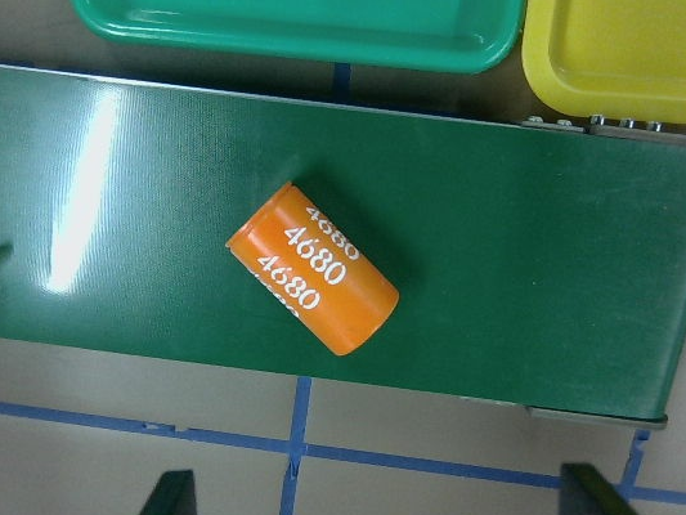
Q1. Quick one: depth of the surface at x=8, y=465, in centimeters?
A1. Approximately 43.9 centimeters

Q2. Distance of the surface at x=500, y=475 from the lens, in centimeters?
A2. Approximately 42.8 centimeters

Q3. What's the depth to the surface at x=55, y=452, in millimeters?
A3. Approximately 435 millimeters

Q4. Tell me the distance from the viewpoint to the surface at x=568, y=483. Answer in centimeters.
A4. Approximately 14.0 centimeters

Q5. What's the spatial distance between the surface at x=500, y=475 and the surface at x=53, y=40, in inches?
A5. Approximately 16.3 inches

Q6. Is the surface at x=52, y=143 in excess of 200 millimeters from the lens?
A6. Yes

